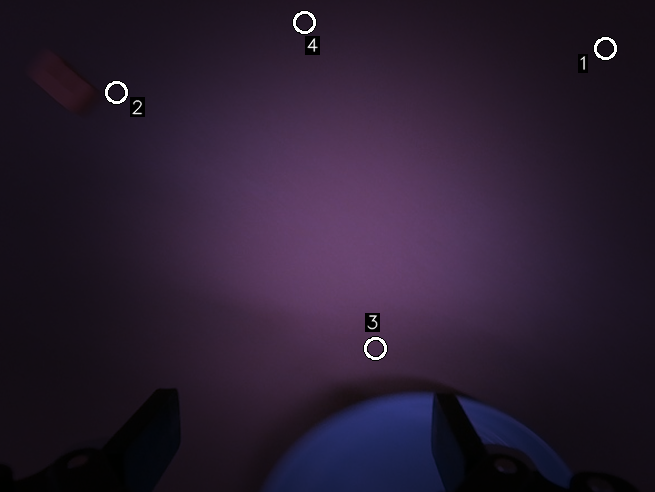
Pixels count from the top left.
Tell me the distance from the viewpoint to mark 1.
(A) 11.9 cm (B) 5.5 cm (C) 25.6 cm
(C) 25.6 cm
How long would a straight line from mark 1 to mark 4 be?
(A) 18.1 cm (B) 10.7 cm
(A) 18.1 cm
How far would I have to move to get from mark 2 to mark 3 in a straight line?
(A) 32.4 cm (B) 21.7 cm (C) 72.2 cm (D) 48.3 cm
(B) 21.7 cm
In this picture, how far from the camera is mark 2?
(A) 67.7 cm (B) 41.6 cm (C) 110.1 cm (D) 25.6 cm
(D) 25.6 cm
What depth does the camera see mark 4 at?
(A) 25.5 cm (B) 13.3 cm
(A) 25.5 cm
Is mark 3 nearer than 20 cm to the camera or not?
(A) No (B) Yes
(A) No
